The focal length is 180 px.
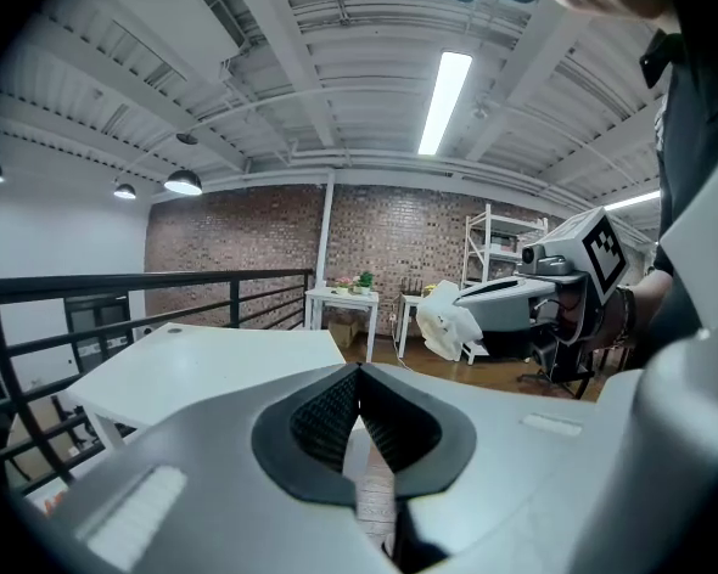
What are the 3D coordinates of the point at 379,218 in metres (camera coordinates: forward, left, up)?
(2.675, -0.306, 1.048)

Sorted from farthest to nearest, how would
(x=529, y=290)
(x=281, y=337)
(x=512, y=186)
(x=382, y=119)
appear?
(x=512, y=186) > (x=382, y=119) > (x=281, y=337) > (x=529, y=290)

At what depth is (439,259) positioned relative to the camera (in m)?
2.646

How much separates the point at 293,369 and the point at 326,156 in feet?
9.187

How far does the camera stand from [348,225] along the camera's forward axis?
2.733m

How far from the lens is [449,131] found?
1.818 m

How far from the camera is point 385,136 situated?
2164 millimetres

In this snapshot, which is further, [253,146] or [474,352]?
[253,146]

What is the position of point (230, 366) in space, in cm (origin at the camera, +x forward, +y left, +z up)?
(48.8, 39.9, -25.4)

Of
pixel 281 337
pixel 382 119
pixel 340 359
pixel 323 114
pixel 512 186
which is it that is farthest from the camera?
pixel 512 186

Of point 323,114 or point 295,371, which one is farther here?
point 323,114

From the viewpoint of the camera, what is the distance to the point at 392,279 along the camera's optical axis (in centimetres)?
274.6

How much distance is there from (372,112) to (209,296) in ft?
13.847

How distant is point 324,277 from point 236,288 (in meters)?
1.626

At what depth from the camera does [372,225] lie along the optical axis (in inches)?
106.14

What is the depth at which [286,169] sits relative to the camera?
2757 mm

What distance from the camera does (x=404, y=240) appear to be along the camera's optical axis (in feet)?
8.766

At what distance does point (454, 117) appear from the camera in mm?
1543

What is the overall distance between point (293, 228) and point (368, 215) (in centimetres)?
122.7

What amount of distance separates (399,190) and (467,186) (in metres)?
1.125

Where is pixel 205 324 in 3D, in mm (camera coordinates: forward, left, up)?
(3236, 3260, -831)

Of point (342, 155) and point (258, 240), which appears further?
point (258, 240)

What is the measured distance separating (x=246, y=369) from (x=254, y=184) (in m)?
3.498
